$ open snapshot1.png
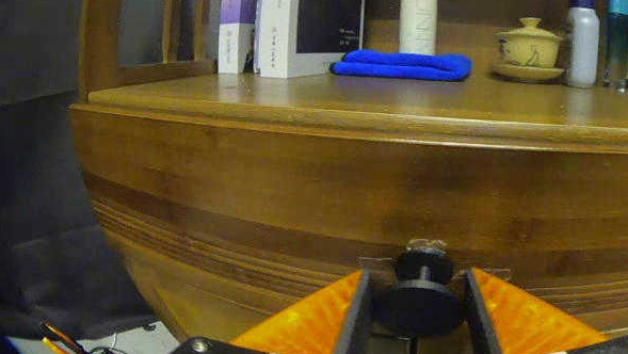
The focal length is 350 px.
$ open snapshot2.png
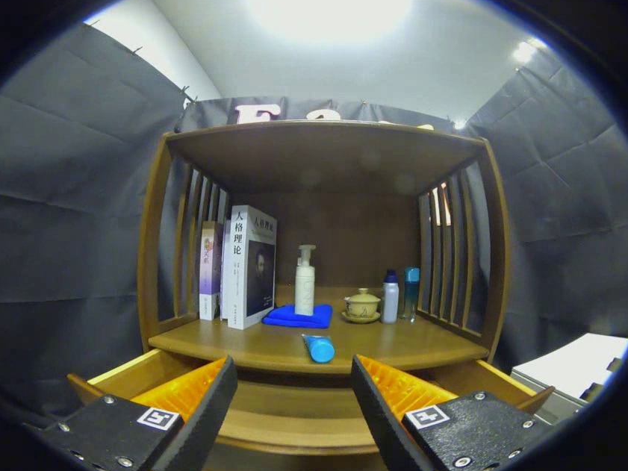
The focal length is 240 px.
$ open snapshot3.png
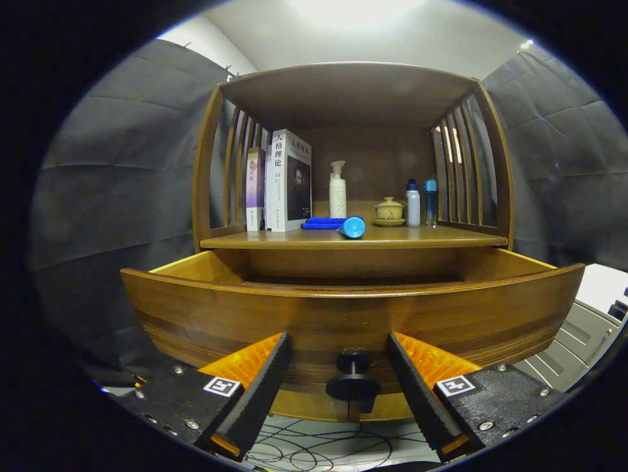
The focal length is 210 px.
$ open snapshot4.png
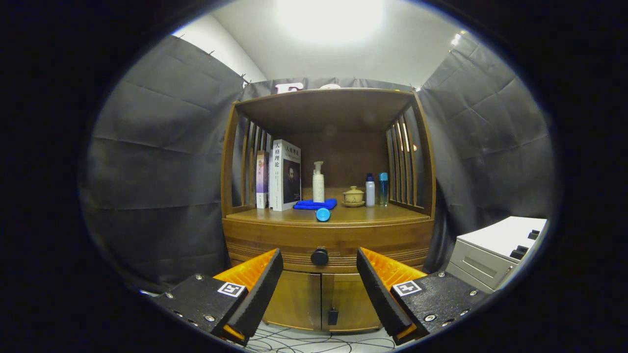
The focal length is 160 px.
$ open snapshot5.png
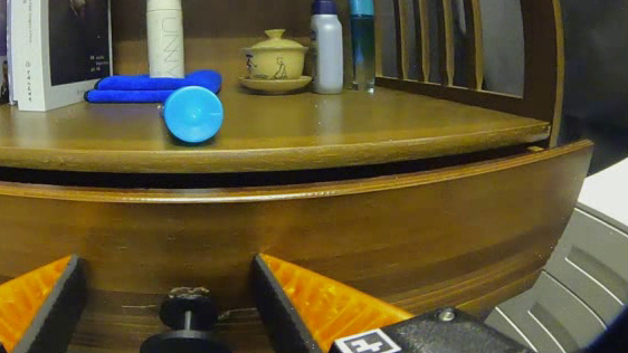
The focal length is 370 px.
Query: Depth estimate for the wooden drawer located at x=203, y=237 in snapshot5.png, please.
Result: 5.5 in
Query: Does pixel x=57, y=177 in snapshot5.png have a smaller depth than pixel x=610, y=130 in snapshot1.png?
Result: Nope
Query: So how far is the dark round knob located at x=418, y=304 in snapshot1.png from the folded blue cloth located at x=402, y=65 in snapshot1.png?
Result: 11.0 in
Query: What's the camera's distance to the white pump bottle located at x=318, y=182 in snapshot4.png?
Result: 23.6 in
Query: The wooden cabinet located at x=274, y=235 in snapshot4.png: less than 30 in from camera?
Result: Yep
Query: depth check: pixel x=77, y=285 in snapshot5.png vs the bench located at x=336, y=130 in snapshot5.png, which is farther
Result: The bench located at x=336, y=130 in snapshot5.png
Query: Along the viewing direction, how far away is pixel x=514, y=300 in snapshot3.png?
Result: 4.2 in
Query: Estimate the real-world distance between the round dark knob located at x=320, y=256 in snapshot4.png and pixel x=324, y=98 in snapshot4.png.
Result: 18.5 in
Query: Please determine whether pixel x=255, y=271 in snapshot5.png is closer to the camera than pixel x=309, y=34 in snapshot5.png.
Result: Yep
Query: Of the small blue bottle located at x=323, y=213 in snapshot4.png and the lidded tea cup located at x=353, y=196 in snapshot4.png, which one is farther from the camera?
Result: The lidded tea cup
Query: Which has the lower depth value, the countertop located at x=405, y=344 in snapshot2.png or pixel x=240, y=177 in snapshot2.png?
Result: The countertop located at x=405, y=344 in snapshot2.png
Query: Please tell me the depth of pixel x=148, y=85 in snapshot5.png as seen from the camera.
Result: 13.1 in
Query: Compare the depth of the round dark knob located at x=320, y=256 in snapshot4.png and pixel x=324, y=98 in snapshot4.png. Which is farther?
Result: Pixel x=324, y=98 in snapshot4.png
